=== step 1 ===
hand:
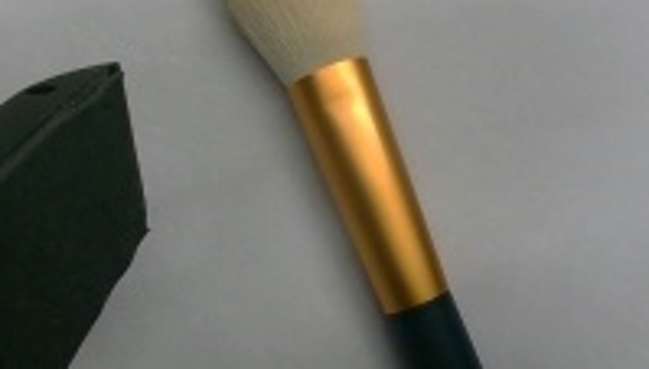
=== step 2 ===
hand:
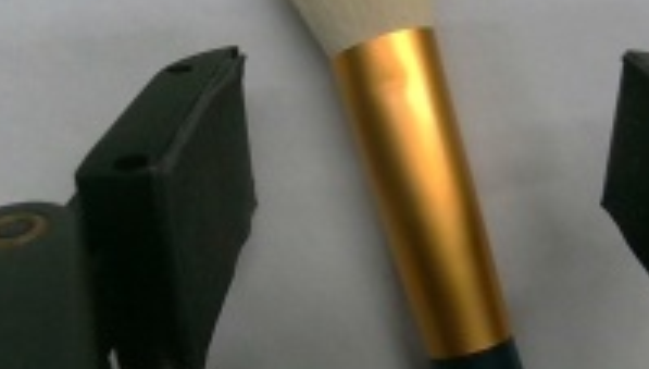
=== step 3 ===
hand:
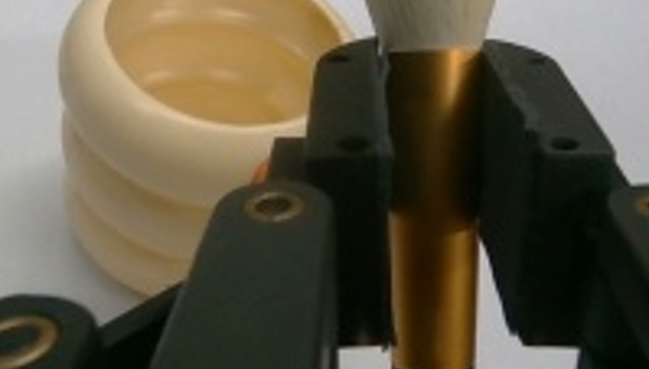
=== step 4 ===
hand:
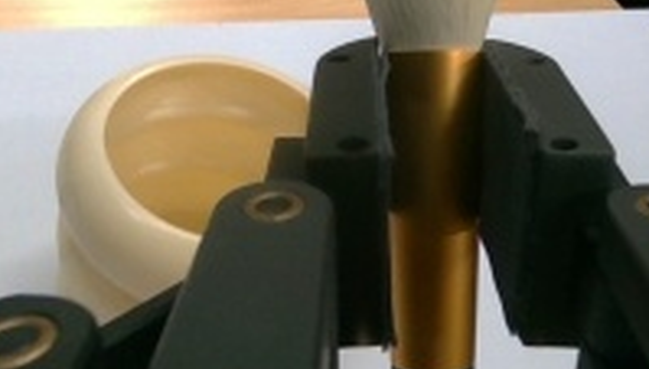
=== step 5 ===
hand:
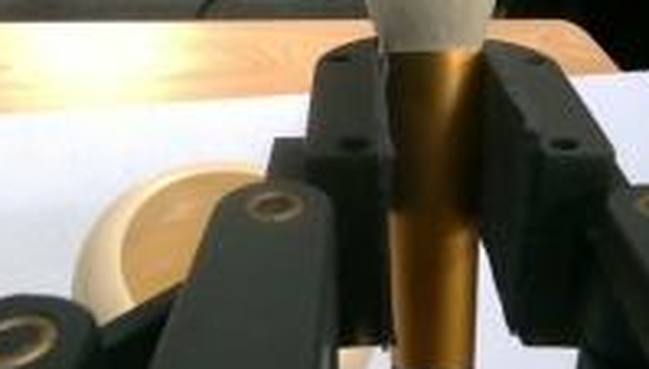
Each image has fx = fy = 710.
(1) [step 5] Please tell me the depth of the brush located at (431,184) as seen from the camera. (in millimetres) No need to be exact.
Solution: 107 millimetres
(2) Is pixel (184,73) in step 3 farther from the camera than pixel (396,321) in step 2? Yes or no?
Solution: yes
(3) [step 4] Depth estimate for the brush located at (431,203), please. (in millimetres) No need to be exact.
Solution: 107 millimetres
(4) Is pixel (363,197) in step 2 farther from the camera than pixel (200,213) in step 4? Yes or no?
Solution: no
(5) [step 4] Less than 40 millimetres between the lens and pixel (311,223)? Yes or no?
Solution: no
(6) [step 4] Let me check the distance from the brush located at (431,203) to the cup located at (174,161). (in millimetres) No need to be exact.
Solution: 200 millimetres
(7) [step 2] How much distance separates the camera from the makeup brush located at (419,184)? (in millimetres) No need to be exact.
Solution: 99 millimetres
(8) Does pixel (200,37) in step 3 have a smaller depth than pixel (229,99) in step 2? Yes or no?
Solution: no
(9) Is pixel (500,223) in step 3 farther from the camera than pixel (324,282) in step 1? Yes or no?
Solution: no
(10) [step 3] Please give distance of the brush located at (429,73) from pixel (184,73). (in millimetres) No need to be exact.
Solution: 202 millimetres
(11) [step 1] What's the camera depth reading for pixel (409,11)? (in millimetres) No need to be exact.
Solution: 147 millimetres
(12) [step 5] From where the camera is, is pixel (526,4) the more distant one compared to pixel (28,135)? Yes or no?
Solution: yes
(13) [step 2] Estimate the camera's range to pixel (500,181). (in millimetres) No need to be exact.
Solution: 111 millimetres
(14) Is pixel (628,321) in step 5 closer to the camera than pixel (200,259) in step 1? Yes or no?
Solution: yes
